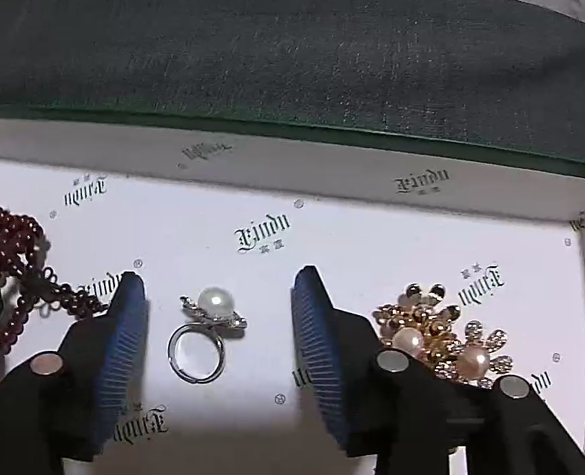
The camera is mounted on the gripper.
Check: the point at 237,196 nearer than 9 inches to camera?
yes
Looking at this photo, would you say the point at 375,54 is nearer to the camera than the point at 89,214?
no
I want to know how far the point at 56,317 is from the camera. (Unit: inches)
Somewhere near 5.1 inches.
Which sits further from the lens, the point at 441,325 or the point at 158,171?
The farther one is the point at 158,171.
